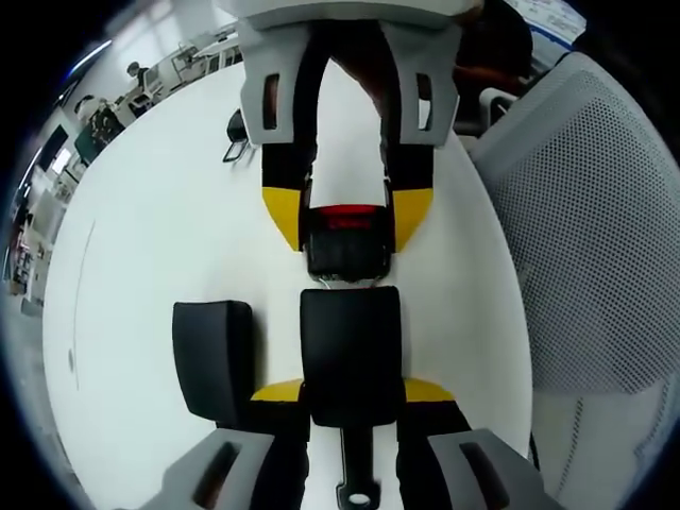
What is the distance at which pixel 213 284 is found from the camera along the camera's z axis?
14.4 centimetres

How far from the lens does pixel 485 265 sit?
0.142m

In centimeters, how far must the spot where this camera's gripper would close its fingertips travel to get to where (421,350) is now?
4.4

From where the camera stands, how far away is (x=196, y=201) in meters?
0.169

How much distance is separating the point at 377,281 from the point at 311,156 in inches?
3.27

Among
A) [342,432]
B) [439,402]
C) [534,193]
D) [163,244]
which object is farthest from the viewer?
[163,244]

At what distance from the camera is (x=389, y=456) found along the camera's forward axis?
10.6cm

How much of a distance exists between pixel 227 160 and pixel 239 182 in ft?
0.103

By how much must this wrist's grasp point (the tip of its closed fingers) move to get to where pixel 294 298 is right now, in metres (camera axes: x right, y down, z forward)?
(-0.037, -0.040, 0.024)

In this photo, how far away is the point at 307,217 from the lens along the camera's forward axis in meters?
0.126

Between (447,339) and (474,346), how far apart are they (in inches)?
0.84

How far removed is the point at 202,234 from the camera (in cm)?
15.7

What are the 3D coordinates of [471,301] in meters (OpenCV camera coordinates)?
(0.083, 0.022, 0.135)

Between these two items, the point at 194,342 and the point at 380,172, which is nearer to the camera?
the point at 194,342

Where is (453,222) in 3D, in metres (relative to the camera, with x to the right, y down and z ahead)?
(0.079, -0.034, 0.152)

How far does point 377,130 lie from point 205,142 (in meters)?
0.198

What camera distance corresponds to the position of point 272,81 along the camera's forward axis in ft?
0.226

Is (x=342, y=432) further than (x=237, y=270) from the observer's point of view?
No

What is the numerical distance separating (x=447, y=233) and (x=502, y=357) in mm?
99

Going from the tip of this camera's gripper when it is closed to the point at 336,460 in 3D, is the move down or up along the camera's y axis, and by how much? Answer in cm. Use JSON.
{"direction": "down", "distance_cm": 6.6}

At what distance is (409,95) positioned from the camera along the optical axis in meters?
0.070

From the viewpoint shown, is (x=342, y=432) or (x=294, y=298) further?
(x=294, y=298)

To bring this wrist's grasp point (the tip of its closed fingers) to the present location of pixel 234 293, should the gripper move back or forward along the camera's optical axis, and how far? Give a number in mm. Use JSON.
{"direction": "forward", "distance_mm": 26}

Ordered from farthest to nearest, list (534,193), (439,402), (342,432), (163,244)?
(163,244) → (534,193) → (342,432) → (439,402)

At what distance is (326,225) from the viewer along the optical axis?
0.408 ft

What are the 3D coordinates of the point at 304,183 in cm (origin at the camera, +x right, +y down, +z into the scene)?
(-2.2, -4.2, 10.5)

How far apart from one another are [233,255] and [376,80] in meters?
0.148
